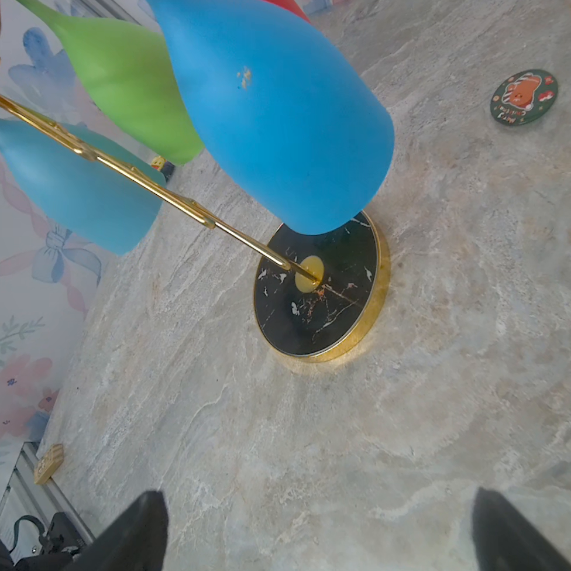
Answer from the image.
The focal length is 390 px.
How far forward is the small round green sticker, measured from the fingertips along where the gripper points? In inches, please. Approx. 11.3 in.
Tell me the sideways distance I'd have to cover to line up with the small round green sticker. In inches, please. 6.7 in right.
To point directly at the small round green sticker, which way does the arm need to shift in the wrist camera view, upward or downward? Up.
